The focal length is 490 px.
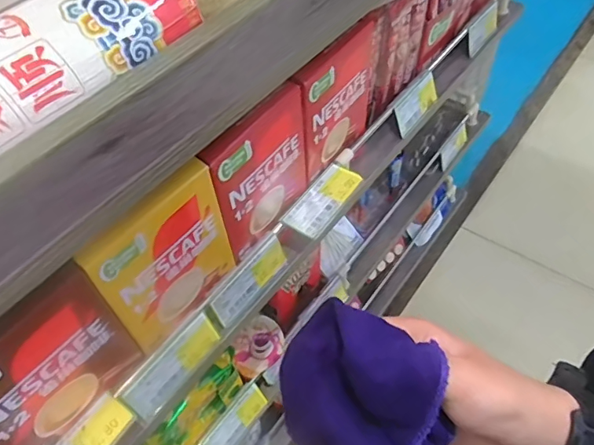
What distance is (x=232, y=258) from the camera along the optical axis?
400 millimetres

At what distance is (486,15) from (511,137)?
83.1 cm

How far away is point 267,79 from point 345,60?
12.8 centimetres

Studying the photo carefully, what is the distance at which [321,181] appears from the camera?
46.0 cm

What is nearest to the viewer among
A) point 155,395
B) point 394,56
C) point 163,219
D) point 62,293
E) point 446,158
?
point 62,293

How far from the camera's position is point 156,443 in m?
0.457

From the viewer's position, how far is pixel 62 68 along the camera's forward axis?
213mm

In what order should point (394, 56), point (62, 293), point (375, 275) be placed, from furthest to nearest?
1. point (375, 275)
2. point (394, 56)
3. point (62, 293)

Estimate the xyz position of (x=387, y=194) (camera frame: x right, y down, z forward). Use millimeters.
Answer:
(139, -43, 748)

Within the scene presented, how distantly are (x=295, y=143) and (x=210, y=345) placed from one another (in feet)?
0.585

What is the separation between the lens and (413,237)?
3.094 feet

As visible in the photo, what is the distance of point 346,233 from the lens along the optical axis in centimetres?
67.7

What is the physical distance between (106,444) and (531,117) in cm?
139.6

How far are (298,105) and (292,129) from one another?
0.019 m

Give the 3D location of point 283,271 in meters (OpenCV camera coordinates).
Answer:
(-0.012, 0.044, 0.447)

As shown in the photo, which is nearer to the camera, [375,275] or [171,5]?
[171,5]

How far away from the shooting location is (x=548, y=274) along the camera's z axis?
1.034 m

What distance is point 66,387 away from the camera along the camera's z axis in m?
0.308

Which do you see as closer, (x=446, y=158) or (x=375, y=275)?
(x=446, y=158)

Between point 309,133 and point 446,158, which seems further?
point 446,158

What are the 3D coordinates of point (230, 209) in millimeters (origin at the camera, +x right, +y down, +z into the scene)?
(-48, -9, 362)

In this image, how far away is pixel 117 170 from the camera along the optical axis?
0.776ft
